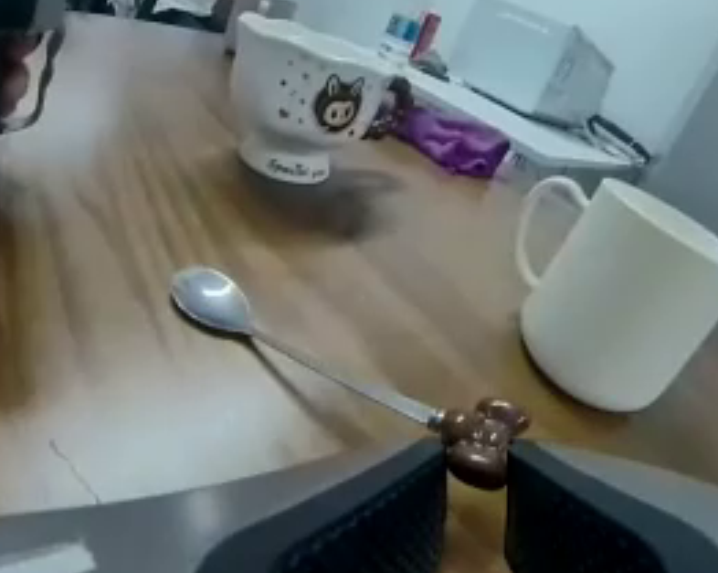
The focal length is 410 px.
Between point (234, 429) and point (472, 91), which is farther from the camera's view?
point (472, 91)

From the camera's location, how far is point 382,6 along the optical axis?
77.07 inches

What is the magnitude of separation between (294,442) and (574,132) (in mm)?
1254

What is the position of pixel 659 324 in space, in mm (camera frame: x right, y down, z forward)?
(116, 18, 134)

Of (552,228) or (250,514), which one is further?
(552,228)

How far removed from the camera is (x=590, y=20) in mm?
1251

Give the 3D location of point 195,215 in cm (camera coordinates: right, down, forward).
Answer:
(-8.3, -3.4, 21.1)

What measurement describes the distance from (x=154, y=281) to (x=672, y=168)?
1073 millimetres

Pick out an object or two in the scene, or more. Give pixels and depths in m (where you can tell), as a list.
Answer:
- bowl [291, 102]: 0.223 m
- spoon [291, 352]: 0.151 m
- knob [478, 440]

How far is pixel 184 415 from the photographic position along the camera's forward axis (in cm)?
12.8

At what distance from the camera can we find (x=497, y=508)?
126mm

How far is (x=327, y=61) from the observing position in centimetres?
20.6

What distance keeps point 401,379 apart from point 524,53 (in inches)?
37.58

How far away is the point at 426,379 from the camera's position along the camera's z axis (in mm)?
166

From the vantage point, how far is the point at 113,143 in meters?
0.245

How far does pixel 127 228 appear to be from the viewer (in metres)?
0.188

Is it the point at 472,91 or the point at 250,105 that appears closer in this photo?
the point at 250,105

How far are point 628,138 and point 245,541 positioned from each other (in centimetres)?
156.4
